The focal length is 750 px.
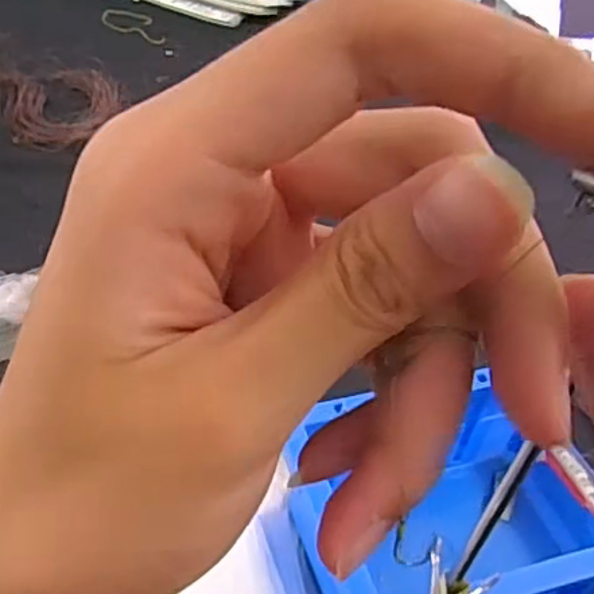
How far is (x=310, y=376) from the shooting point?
128 mm

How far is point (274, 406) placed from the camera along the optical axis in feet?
0.413

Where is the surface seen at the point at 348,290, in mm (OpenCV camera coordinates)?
(8, -1, 125)

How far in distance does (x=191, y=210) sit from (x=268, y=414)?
3.6cm

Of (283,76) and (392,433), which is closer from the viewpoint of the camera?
(283,76)

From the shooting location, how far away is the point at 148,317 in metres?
0.124

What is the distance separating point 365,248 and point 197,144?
32 millimetres

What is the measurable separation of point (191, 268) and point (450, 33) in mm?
55

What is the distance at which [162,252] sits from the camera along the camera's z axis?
122 millimetres

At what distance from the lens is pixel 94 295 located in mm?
123

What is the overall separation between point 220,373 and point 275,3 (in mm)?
984

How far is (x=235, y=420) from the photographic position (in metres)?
0.121

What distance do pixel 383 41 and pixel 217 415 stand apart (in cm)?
6.3

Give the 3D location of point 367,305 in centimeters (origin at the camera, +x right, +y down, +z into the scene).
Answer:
(1.1, 0.1, 12.6)

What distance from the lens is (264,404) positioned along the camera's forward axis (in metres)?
0.124

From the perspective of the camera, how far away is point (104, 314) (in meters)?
0.123

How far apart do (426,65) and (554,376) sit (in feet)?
0.181

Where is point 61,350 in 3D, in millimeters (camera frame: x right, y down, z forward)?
(-41, 9, 126)

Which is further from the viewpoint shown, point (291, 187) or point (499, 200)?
point (291, 187)

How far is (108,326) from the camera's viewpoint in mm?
123
